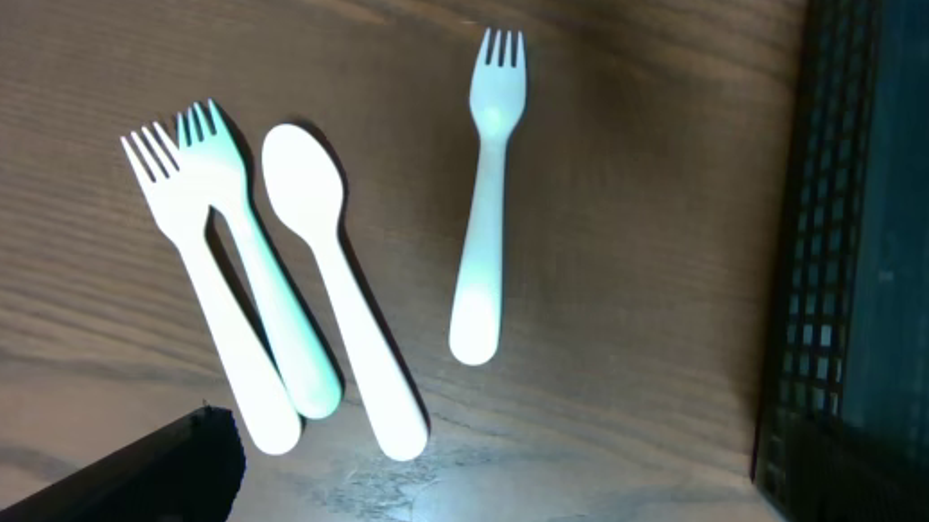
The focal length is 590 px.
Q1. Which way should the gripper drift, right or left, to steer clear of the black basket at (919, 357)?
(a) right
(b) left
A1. (b) left

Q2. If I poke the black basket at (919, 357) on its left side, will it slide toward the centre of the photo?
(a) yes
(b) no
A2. (b) no

